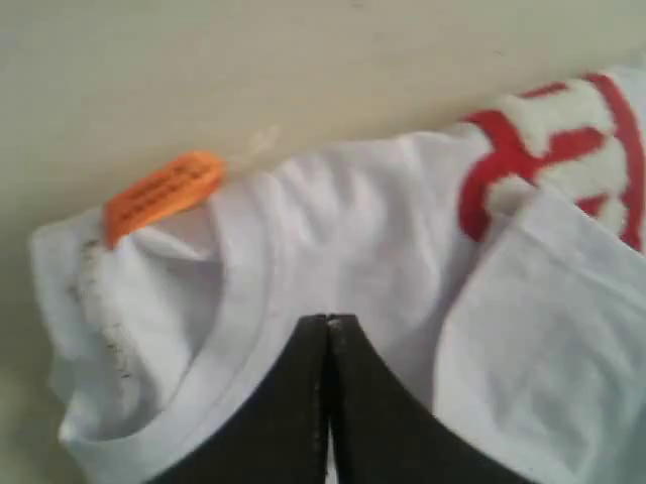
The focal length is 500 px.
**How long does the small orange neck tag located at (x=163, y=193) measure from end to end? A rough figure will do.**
Looks like 5 centimeters.

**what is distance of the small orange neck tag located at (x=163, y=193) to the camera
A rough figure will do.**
Around 18 centimeters.

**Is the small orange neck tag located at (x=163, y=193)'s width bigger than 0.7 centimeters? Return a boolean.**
True

